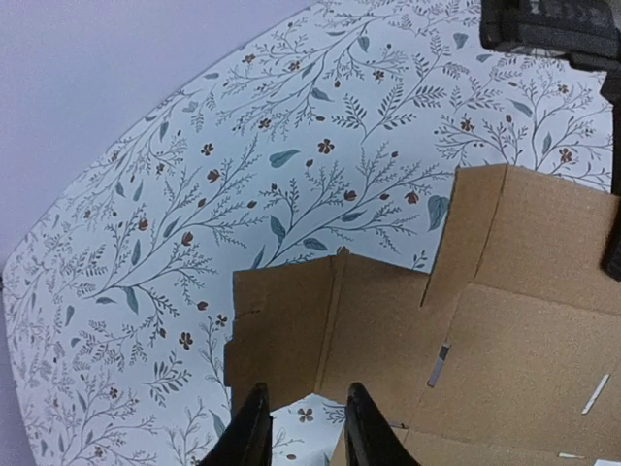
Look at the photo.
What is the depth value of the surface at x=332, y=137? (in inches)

12.7 in

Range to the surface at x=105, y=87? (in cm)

35.9 cm

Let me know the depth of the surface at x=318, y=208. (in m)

0.302 m

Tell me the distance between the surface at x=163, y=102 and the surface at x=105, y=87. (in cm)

9.1 cm

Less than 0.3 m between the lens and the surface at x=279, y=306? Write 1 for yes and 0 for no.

1

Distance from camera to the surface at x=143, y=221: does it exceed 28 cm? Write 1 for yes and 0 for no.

1

